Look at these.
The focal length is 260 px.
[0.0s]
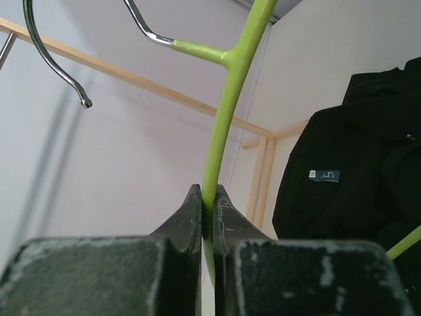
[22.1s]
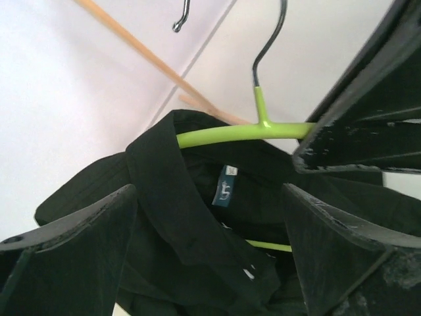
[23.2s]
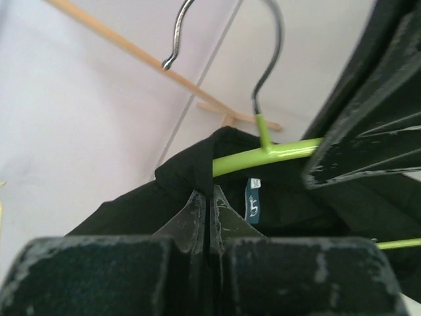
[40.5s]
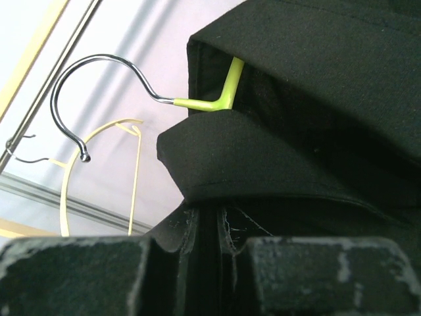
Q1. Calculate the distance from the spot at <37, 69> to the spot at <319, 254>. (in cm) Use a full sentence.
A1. The spot at <37, 69> and the spot at <319, 254> sit about 42.4 cm from each other.

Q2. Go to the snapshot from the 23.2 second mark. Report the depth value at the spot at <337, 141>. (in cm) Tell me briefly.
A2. The depth of the spot at <337, 141> is 11.8 cm.

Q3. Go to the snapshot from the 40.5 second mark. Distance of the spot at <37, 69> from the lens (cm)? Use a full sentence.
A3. In camera coordinates, the spot at <37, 69> has a depth of 34.5 cm.

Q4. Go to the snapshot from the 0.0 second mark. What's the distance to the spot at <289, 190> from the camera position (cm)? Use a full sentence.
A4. The distance between the lens and the spot at <289, 190> is 32.2 cm.

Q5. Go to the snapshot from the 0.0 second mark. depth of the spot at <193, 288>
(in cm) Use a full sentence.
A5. The z-distance from the camera to the spot at <193, 288> is 6.0 cm.

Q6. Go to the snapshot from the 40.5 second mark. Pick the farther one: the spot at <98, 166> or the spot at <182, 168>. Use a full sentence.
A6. Of the spot at <98, 166> and the spot at <182, 168>, the one farther from the camera is the spot at <98, 166>.

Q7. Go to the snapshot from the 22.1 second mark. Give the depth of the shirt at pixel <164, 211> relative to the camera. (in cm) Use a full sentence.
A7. The distance from the camera to the shirt at pixel <164, 211> is 16.5 cm.

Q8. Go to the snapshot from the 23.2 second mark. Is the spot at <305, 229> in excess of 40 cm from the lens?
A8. nope

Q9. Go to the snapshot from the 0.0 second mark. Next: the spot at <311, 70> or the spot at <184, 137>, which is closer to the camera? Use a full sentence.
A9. Comparing how far the spot at <311, 70> and the spot at <184, 137> are from the camera, the nearer is the spot at <311, 70>.

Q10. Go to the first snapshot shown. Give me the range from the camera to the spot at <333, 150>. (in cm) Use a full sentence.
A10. The spot at <333, 150> appears at a camera distance of 33.1 cm.

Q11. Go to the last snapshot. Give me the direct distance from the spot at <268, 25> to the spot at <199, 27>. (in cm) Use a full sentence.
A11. A string stretched from the spot at <268, 25> to the spot at <199, 27> would measure 55.5 cm.

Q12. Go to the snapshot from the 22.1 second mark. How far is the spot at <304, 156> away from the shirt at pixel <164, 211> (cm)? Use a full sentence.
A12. Taking depth into account, the spot at <304, 156> and the shirt at pixel <164, 211> are 9.2 cm apart.

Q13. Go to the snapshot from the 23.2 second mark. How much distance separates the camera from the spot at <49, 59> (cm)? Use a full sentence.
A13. Looking through the camera, the spot at <49, 59> is about 53.6 cm away.

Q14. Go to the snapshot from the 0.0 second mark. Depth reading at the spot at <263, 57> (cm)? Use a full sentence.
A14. The distance between the lens and the spot at <263, 57> is 86.1 cm.

